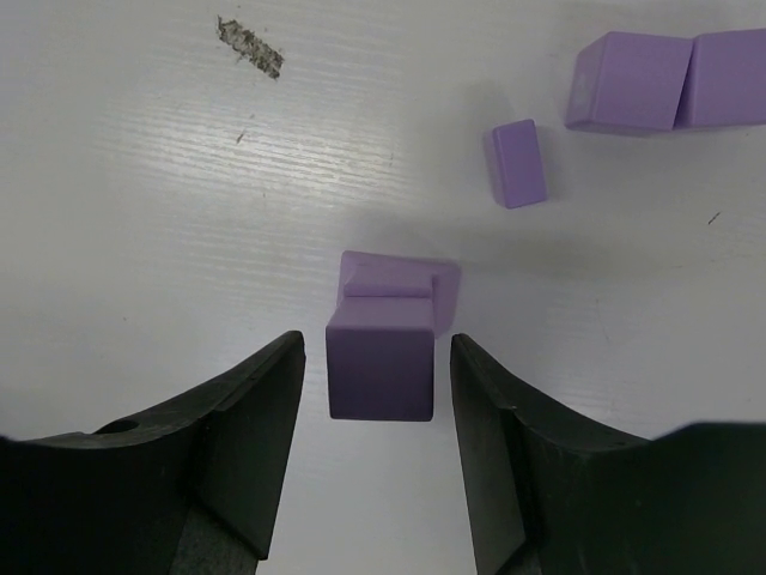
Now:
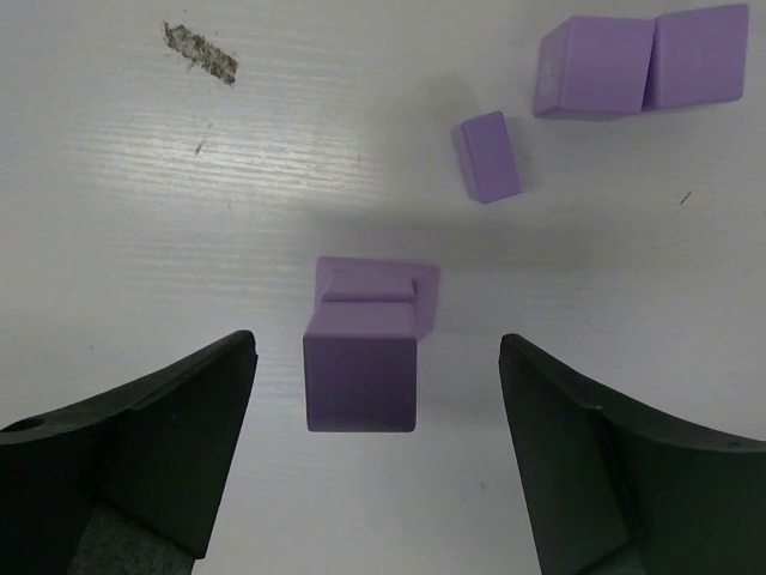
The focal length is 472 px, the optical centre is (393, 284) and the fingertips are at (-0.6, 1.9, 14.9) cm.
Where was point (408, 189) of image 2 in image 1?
[436, 190]
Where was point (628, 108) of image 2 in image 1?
[660, 125]
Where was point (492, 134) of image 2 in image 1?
[523, 142]
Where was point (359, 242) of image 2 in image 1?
[385, 239]
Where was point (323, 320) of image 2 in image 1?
[346, 312]
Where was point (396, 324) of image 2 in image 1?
[415, 318]
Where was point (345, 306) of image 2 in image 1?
[367, 299]
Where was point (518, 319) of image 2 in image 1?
[536, 324]
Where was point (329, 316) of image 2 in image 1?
[352, 308]
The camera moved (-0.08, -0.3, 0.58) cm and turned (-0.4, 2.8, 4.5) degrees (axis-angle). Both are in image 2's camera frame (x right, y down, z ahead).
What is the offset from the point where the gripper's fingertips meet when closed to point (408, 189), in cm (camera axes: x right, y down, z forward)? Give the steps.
In image 1: (436, 190)
Lens distortion: small
Without the rotation = (436, 190) rotated by (0.4, -2.8, -4.5) degrees = (405, 185)
Disparity in y = 185 - 189 = -4 px, too small to triangulate
Depth by eye: about 19.5 cm
Right of the camera = (x - centre x) * depth / focal length = (408 - 393) * 19.5 / 472 = 0.6 cm
Down from the camera = (y - centre y) * depth / focal length = (189 - 284) * 19.5 / 472 = -3.9 cm
From the fingertips = (right, down, depth) - fingertips = (0.6, -3.9, 19.5) - (-0.6, 1.9, 14.9) = (1.2, -5.8, 4.6) cm
Between the fingers? no
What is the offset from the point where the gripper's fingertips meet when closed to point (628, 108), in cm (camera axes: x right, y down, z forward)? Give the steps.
In image 1: (660, 125)
Lens distortion: small
Without the rotation = (660, 125) rotated by (0.4, -2.8, -4.5) degrees = (618, 106)
Disparity in x = 618 - 628 = -10 px
Pixels from centre = 618 - 393 = 225 px
Depth = (focal length * move right - pixels from centre * move ahead) / disparity = (472 * (-0.08) - 225 * 0.58) / (-10) = (-37.76 - 130.5) / (-10) = -168.26 / (-10) = 16.8 cm
Right of the camera = (x - centre x) * depth / focal length = (628 - 393) * 16.8 / 472 = 8.4 cm
Down from the camera = (y - centre y) * depth / focal length = (108 - 284) * 16.8 / 472 = -6.3 cm
From the fingertips = (right, down, depth) - fingertips = (8.4, -6.3, 16.8) - (-0.6, 1.9, 14.9) = (9.0, -8.2, 1.9) cm
Between the fingers? no
